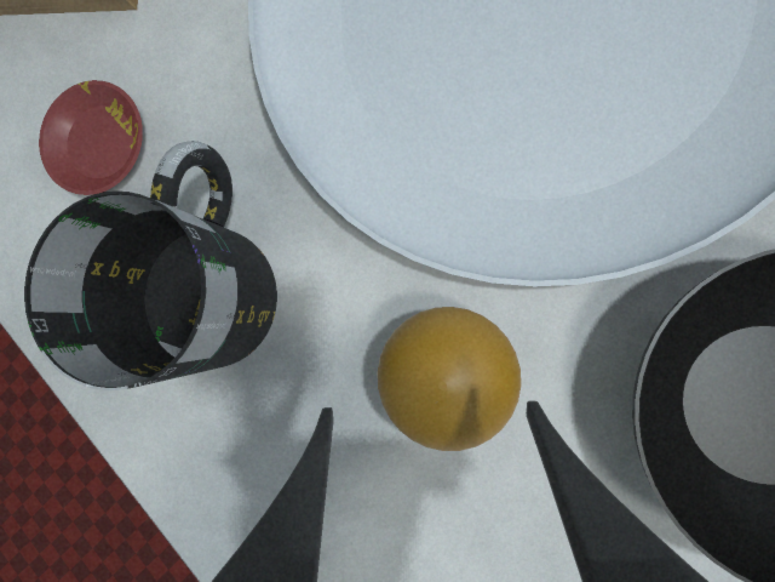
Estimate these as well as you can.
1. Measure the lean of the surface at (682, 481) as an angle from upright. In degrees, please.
42
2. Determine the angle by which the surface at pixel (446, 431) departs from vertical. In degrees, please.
53
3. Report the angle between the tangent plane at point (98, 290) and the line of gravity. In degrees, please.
1
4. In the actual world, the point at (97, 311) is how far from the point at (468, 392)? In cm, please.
16
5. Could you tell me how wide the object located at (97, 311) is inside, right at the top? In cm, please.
7
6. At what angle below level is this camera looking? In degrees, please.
80
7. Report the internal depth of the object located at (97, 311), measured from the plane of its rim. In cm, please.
7
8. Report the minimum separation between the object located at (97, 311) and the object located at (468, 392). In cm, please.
6
